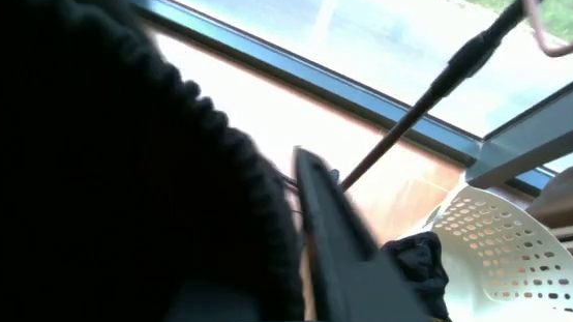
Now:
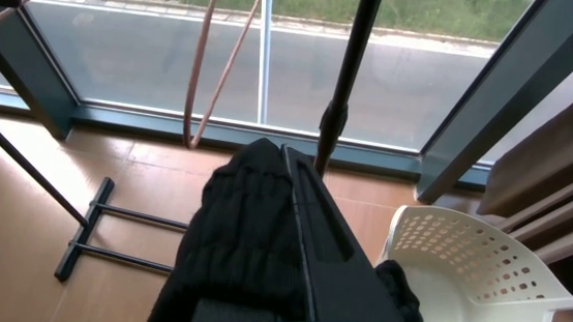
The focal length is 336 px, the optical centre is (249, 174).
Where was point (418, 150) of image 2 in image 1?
[481, 135]
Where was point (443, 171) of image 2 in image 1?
[503, 163]
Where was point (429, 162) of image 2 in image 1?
[490, 150]
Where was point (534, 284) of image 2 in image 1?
[567, 296]
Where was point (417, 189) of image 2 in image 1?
[466, 174]
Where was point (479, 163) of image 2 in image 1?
[545, 166]
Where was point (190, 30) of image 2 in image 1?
out of view
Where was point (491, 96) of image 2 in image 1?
out of view
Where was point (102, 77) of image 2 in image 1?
out of view
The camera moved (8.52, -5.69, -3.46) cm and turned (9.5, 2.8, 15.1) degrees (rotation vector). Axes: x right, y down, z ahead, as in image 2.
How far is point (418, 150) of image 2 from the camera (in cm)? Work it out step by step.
Match in image 1: (481, 135)
Lens distortion: small
Without the rotation = (481, 135) rotated by (-9.5, -2.8, -15.1) degrees = (444, 137)
Parallax in x = 444 − 418 = 26 px
Pixels from centre = 444 − 249 = 195 px
Depth = (focal length × move right − pixels from centre × move ahead) ÷ parallax = (336 × 8.52 − 195 × (-3.46)) ÷ 26 = (2862.72 − (-674.7)) ÷ 26 = 3537.42 ÷ 26 = 136.1 cm
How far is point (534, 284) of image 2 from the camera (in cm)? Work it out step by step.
Match in image 1: (567, 296)
Lens distortion: small
Without the rotation = (567, 296) rotated by (-9.5, -2.8, -15.1) degrees = (581, 266)
Parallax in x = 581 − 534 = 47 px
Pixels from centre = 581 − 249 = 332 px
Depth = (focal length × move right − pixels from centre × move ahead) ÷ parallax = (336 × 8.52 − 332 × (-3.46)) ÷ 47 = (2862.72 − (-1148.72)) ÷ 47 = 4011.44 ÷ 47 = 85.3 cm
